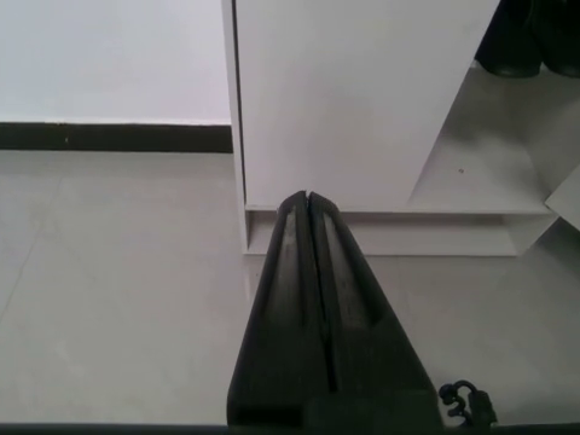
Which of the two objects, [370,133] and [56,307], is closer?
[370,133]

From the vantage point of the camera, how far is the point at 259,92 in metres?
0.35

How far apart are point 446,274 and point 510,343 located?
120 mm

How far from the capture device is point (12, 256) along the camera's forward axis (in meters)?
0.54

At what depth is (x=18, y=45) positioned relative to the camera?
20.88 inches

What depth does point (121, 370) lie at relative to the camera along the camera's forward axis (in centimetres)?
46.4

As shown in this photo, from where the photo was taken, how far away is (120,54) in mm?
549

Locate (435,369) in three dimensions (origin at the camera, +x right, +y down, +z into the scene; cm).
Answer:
(18.5, 19.3, 50.1)

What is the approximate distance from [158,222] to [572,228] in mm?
661

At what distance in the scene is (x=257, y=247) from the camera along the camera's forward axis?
0.56m

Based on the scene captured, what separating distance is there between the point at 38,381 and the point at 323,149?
0.43 m

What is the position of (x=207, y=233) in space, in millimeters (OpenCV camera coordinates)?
(-127, 25, 589)

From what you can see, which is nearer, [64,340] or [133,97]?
[64,340]

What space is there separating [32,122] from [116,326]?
0.38 meters

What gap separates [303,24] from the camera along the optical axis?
1.011ft

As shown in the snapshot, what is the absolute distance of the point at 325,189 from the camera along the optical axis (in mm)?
460

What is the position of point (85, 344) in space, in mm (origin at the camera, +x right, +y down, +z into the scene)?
(-259, 161, 478)

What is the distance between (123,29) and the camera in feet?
1.72

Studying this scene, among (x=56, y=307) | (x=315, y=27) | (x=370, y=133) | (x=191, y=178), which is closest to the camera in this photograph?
(x=315, y=27)

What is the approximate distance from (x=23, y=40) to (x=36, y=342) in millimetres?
410

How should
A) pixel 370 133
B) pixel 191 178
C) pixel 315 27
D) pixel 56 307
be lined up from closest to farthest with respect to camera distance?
pixel 315 27, pixel 370 133, pixel 56 307, pixel 191 178

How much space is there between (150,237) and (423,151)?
397 millimetres

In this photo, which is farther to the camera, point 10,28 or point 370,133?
point 10,28
